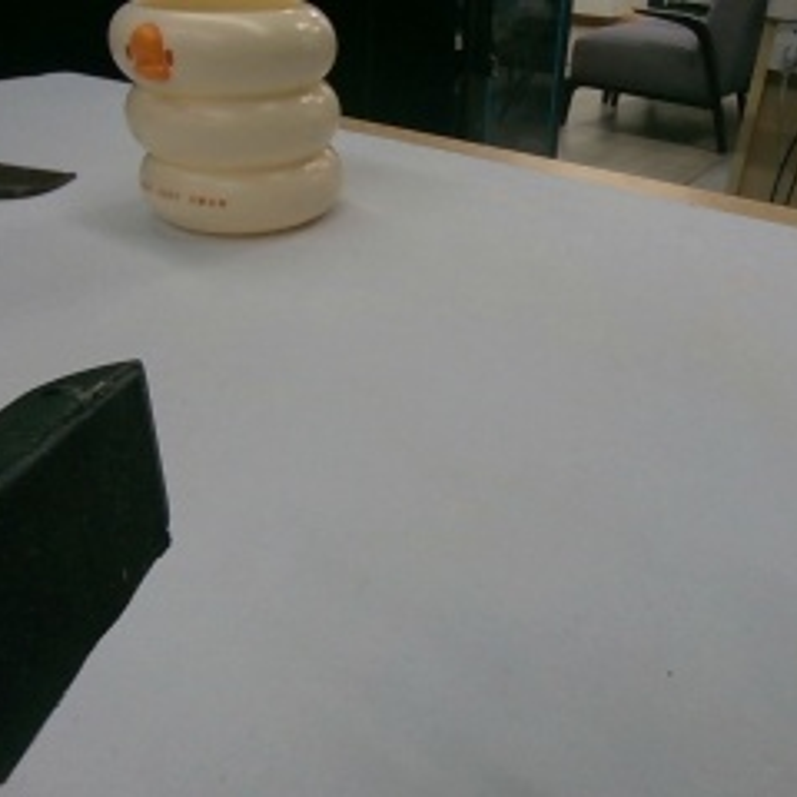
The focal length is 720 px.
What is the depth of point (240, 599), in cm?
17.2
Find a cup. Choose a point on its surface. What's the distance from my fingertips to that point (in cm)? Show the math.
Where the fingertips would meet: pixel (524, 440), depth ≈ 11.2 cm
Cup: pixel (230, 114), depth ≈ 32.4 cm
Ahead = object depth - fingertip depth = 32.4 - 11.2 = 21.2 cm
Right of the fingertips ≈ -11.5 cm
Down from the fingertips ≈ -13.4 cm
Distance = sqrt(ahead^2 + right^2 + down^2) = sqrt(21.2^2 + (-11.5)^2 + (-13.4)^2) = 27.6 cm
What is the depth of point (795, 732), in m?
0.15
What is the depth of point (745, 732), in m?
0.15
